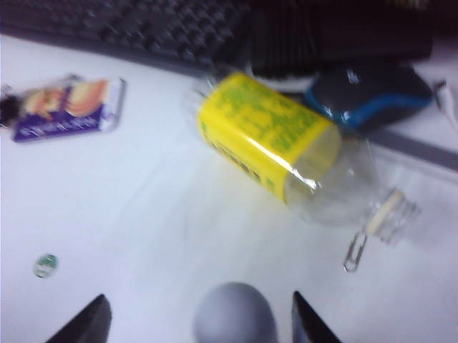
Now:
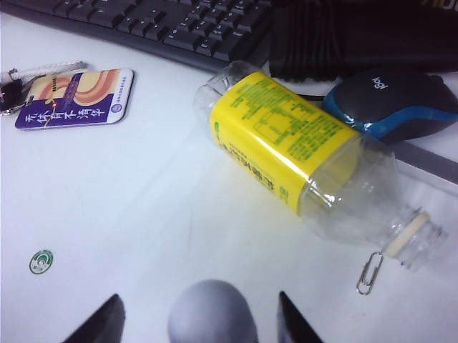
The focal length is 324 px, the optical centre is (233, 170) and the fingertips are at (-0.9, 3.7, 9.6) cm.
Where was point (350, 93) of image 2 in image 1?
[327, 88]
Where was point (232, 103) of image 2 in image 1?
[217, 104]
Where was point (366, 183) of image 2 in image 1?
[345, 169]
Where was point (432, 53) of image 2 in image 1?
[403, 46]
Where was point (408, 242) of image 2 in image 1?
[386, 219]
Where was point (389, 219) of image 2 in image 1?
[368, 200]
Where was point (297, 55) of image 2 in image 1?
[276, 55]
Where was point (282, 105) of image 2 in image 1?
[263, 103]
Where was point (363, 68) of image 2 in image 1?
[339, 64]
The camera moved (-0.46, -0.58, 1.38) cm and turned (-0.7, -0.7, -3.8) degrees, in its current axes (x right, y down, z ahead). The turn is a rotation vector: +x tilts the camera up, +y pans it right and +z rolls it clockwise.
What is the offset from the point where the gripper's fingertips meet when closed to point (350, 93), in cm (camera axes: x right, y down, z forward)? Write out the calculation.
Same point in image 1: (327, 88)
Lens distortion: small
Without the rotation = (327, 88) rotated by (0.7, 0.7, 3.8) degrees = (337, 90)
Shift in x = 337 - 350 = -13 px
Pixels from centre = 337 - 233 = 104 px
Depth = (focal length * move right - pixels from centre * move ahead) / shift = (324 * (-0.46) - 104 * 1.38) / (-13) = (-149.04 - 143.52) / (-13) = -292.56 / (-13) = 22.5 cm
Right of the camera = (x - centre x) * depth / focal length = (350 - 233) * 22.5 / 324 = 8.1 cm
Down from the camera = (y - centre y) * depth / focal length = (93 - 170) * 22.5 / 324 = -5.3 cm
From the fingertips = (right, down, depth) - fingertips = (8.1, -5.3, 22.5) - (-0.9, 3.7, 9.6) = (9.0, -9.0, 12.9) cm
Between the fingers? no
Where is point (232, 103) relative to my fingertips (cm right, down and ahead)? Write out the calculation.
Same point in image 1: (217, 104)
Lens distortion: small
Without the rotation = (217, 104) rotated by (0.7, 0.7, 3.8) degrees = (225, 99)
Shift in x = 225 - 232 = -7 px, too small to triangulate
Depth ~ 21.4 cm
Right of the camera = (x - centre x) * depth / focal length = (232 - 233) * 21.4 / 324 = -0.1 cm
Down from the camera = (y - centre y) * depth / focal length = (103 - 170) * 21.4 / 324 = -4.4 cm
From the fingertips = (right, down, depth) - fingertips = (-0.1, -4.4, 21.4) - (-0.9, 3.7, 9.6) = (0.8, -8.1, 11.8) cm
Between the fingers? no
